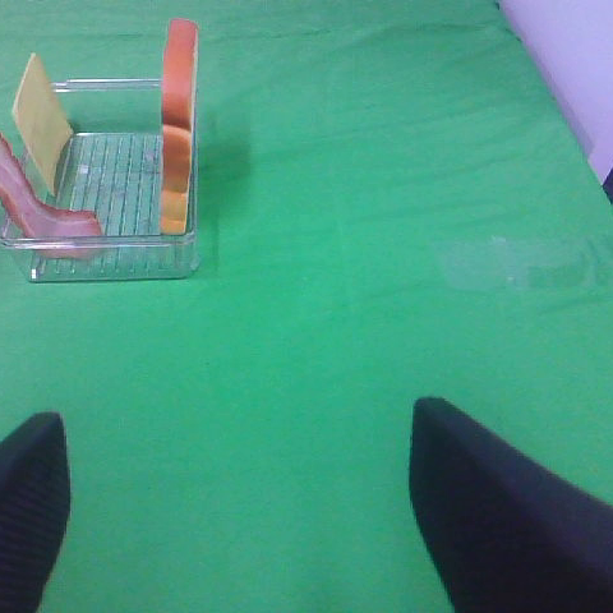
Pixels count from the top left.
end effector to the bacon strip at (35,217) axial - 36.1 centimeters.
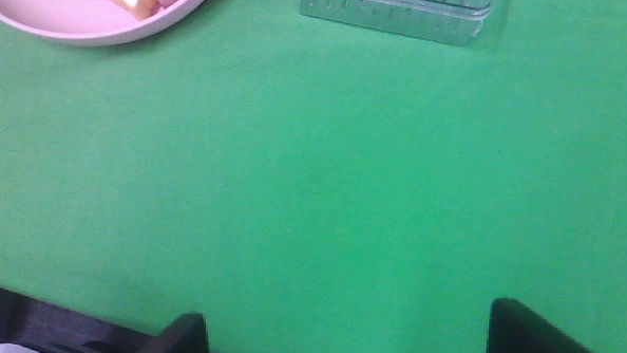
end effector to the plate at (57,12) axial - 29.1 centimeters.
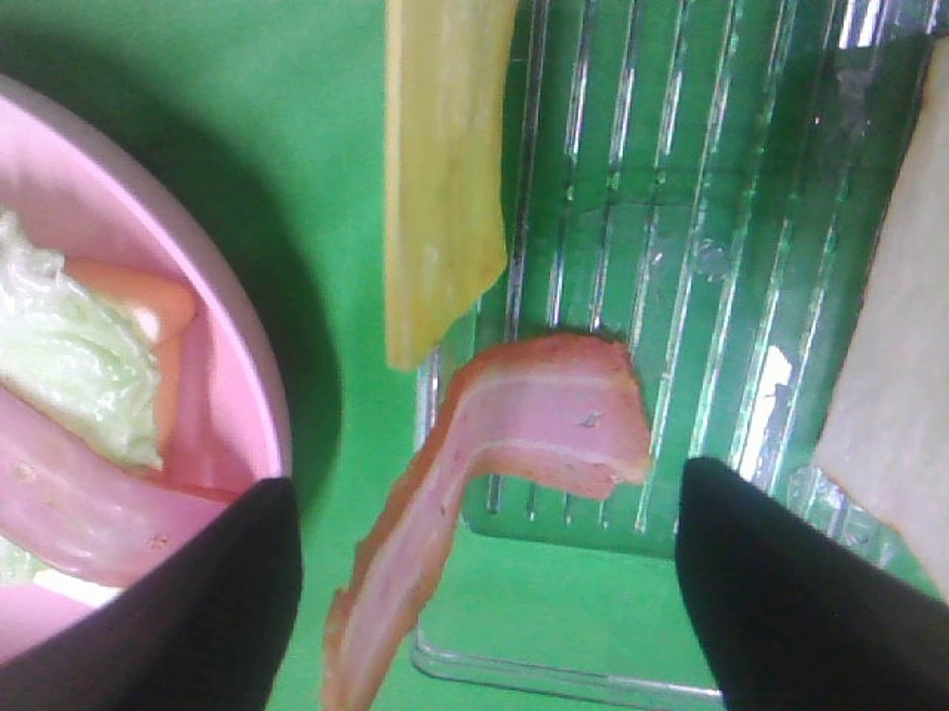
end effector to the bacon strip at (544,411) axial - 8.5 centimeters.
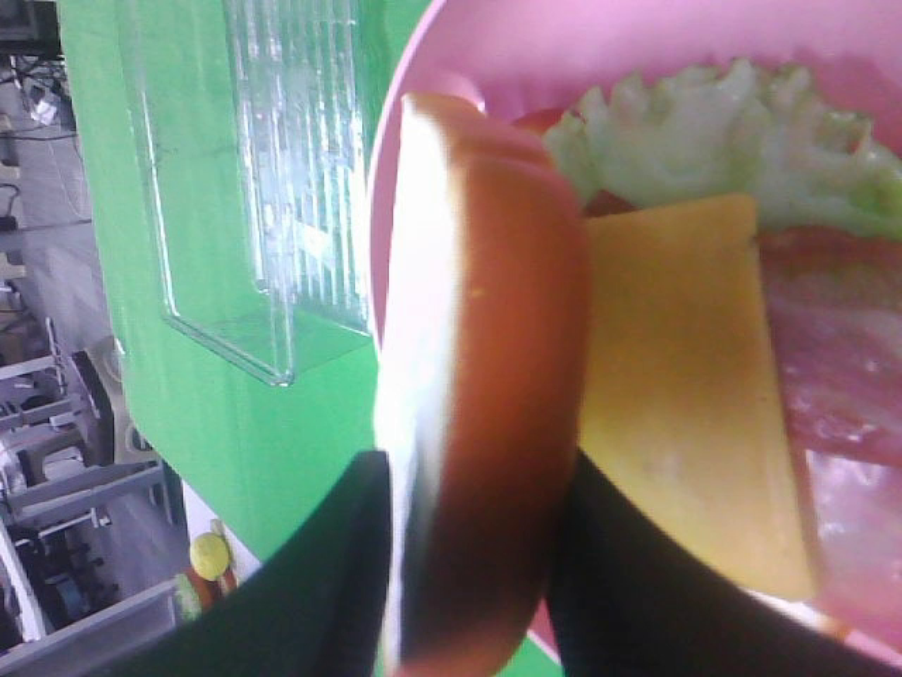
end effector to the lettuce axial - 4.2 centimeters.
